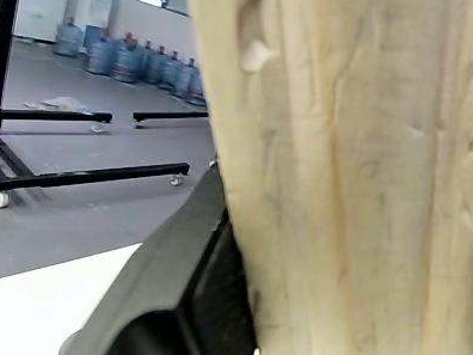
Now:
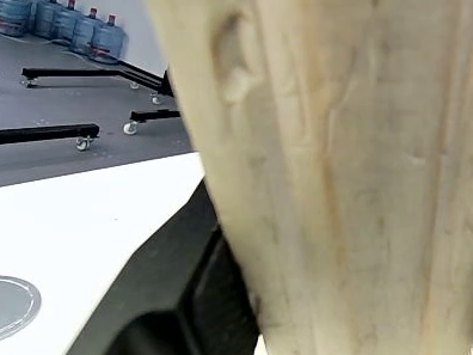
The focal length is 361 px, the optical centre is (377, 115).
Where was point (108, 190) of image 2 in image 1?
hidden
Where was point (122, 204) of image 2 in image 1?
hidden
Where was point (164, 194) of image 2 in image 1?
hidden
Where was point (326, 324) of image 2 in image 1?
moved
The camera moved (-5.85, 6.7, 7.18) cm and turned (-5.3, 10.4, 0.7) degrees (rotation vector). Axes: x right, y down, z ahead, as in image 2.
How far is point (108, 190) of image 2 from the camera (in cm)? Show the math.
Same point in image 1: hidden, so can't triangulate
Depth by eye ≈ 37.1 cm
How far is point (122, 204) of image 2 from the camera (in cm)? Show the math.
Same point in image 1: hidden, so can't triangulate
Depth by eye ≈ 35.7 cm
